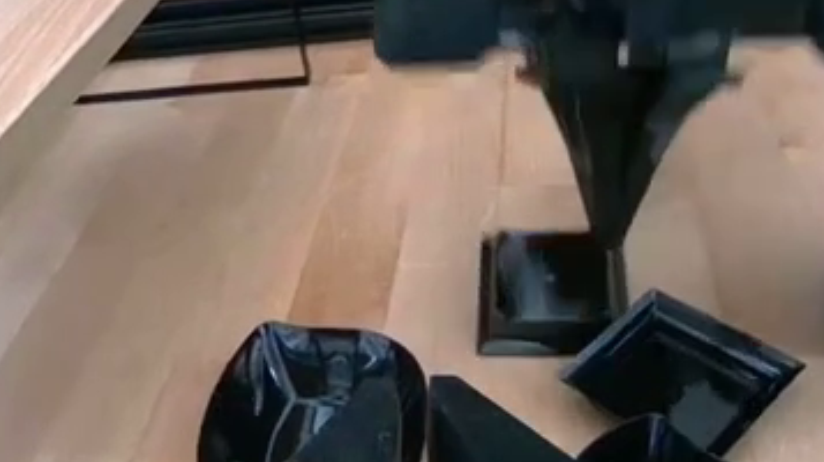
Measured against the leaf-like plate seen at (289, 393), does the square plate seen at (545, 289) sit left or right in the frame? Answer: right
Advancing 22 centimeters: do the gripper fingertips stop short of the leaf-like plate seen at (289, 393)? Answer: no
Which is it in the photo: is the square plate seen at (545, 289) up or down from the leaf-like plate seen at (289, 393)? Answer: up
